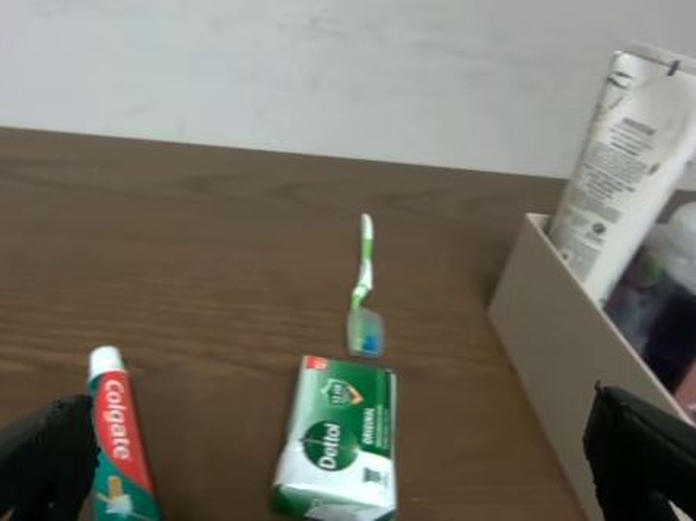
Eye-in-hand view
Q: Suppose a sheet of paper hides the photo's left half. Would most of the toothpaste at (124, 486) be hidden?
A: yes
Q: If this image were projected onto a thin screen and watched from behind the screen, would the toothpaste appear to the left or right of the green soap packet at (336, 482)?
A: right
